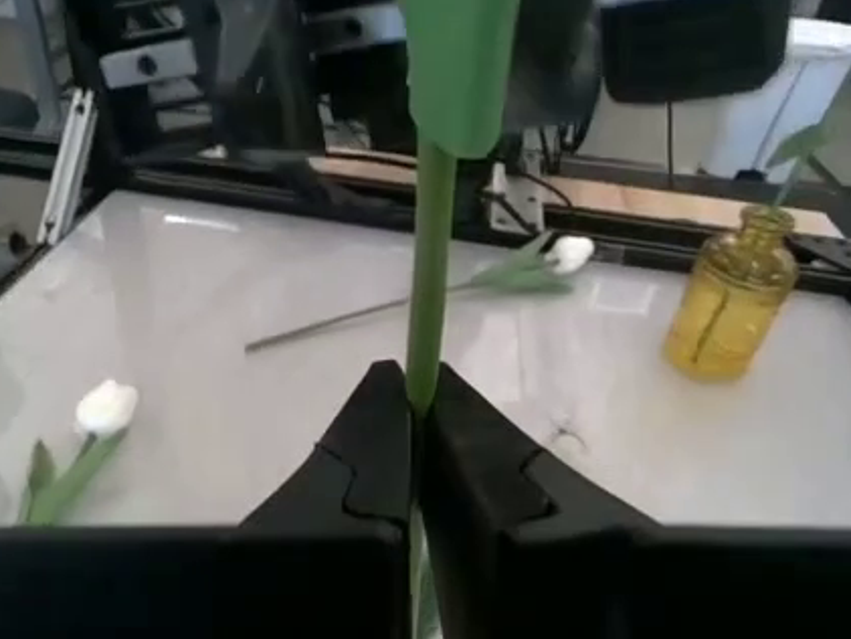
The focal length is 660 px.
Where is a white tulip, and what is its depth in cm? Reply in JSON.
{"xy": [106, 409], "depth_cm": 41.0}
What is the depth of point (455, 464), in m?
0.074
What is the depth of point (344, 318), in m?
0.544
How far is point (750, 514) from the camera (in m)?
0.401
